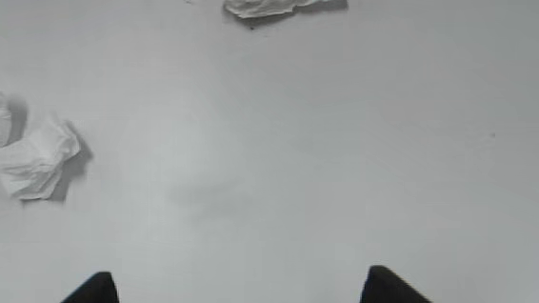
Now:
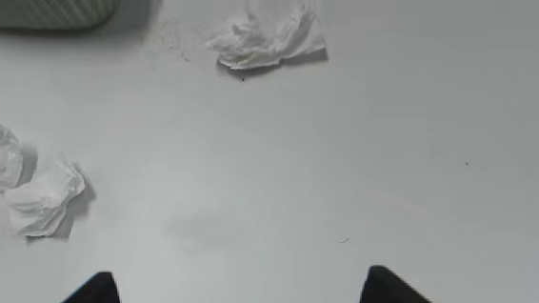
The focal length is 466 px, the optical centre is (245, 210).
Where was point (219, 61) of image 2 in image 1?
[225, 7]
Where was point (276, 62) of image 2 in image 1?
[290, 10]
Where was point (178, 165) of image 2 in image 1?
[180, 126]
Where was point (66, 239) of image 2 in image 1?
[63, 202]
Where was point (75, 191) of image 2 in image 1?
[70, 152]
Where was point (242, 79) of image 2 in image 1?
[251, 28]
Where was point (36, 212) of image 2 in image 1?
[29, 175]
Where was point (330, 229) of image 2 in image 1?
[341, 201]
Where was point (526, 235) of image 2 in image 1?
out of view
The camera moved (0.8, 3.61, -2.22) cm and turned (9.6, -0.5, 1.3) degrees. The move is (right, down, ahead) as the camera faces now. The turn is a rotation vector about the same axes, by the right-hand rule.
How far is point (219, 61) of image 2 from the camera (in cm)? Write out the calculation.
Match in image 1: (225, 7)
Lens distortion: small
Corrected for the turn = (225, 7) rotated by (-9.6, 0.5, -1.3) degrees = (227, 95)
Disparity in y = 95 - 61 = 34 px
Pixels from centre = 95 - 210 = -115 px
Depth = (focal length × move down - pixels from centre × move ahead) / disparity = (466 × 3.61 - (-115) × (-2.22)) / 34 = (1682.26 - 255.3) / 34 = 1426.96 / 34 = 42.0 cm
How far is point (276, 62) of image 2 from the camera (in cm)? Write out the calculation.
Match in image 1: (290, 10)
Lens distortion: small
Corrected for the turn = (290, 10) rotated by (-9.6, 0.5, -1.3) degrees = (288, 96)
Disparity in y = 96 - 62 = 34 px
Pixels from centre = 96 - 210 = -114 px
Depth = (focal length × move down - pixels from centre × move ahead) / disparity = (466 × 3.61 - (-114) × (-2.22)) / 34 = (1682.26 - 253.08) / 34 = 1429.18 / 34 = 42.0 cm
